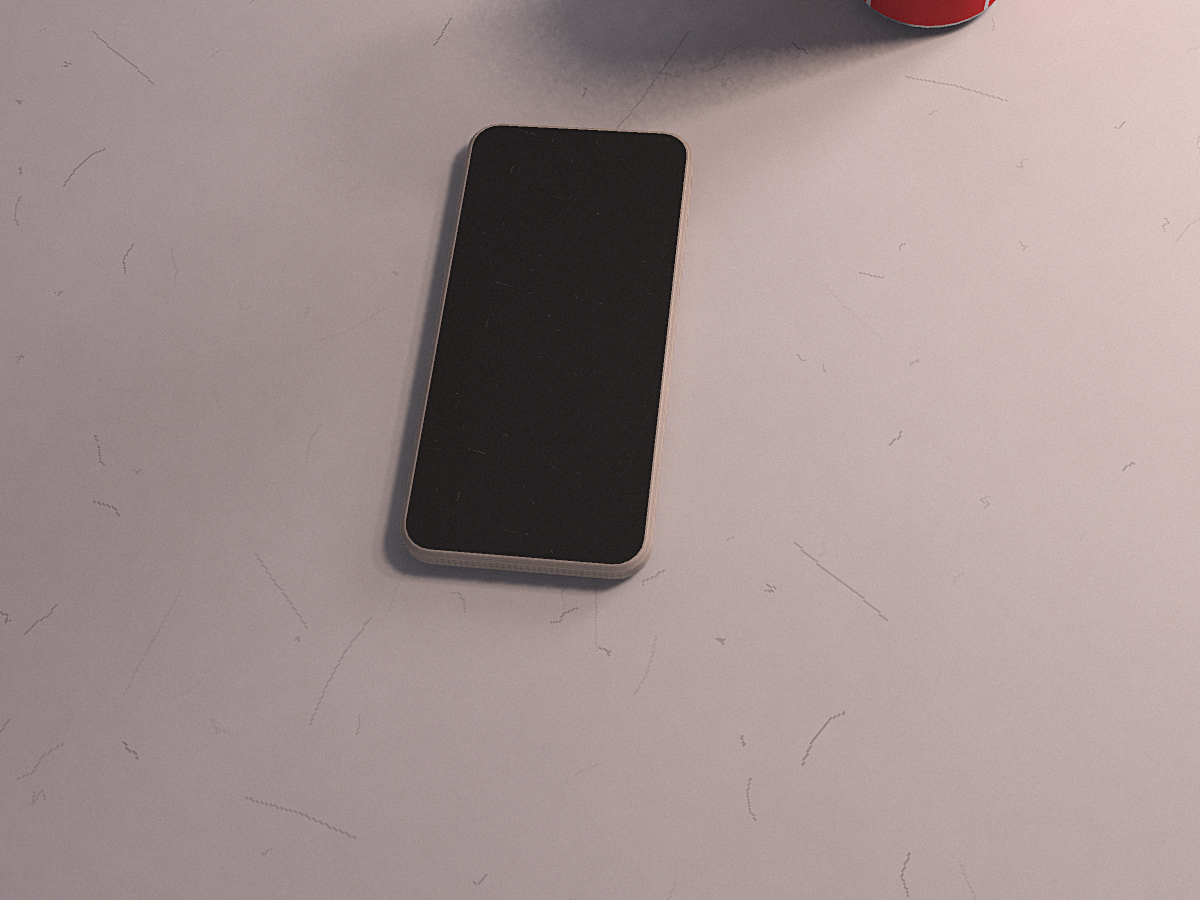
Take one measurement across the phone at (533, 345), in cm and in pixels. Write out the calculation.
Real span ≈ 7.1 cm
Edge pixels: (434, 335), (672, 361)
Span in the image = √((672 - 434)² + (361 - 335)²) = 239 px
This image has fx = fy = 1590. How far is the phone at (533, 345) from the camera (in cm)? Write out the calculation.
Distance from the camera = focal length · real span / span in the image = 1590 · 7.1 / 239 = 47.2 cm
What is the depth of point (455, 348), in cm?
47.1
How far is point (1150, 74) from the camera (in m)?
0.504
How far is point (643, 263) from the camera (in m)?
0.479
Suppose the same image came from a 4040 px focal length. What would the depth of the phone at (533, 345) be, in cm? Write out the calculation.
Distance from the camera = focal length · real span / span in the image = 4040 · 7.1 / 239 = 120.0 cm
